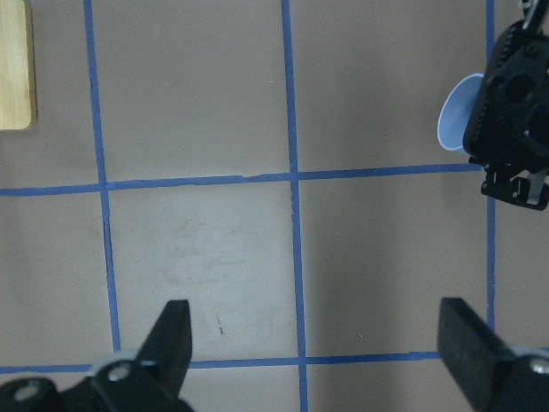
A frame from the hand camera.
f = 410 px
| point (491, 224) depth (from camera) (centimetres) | 50 |
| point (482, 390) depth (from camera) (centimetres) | 11 |
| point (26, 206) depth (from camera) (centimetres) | 53 |
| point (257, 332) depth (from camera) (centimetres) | 53 |
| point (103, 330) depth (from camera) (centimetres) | 54 |
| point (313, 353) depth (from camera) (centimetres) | 53 |
